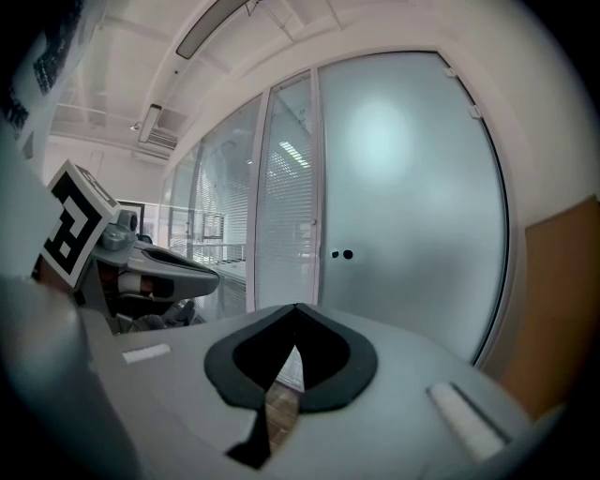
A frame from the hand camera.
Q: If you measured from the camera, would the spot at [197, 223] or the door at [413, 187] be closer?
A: door at [413, 187]
